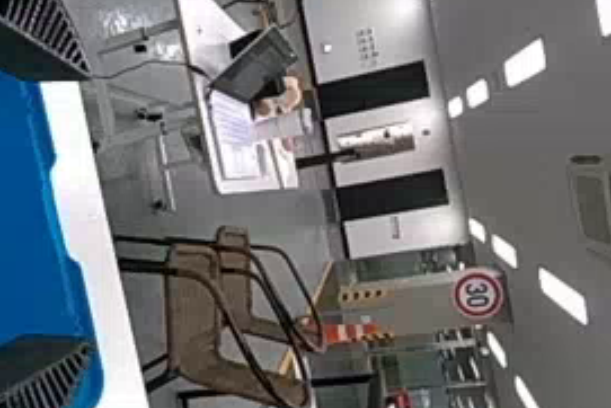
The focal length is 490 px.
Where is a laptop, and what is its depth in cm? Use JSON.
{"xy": [260, 64], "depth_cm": 136.7}
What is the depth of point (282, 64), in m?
1.51
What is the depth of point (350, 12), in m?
8.34
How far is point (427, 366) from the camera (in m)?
10.48
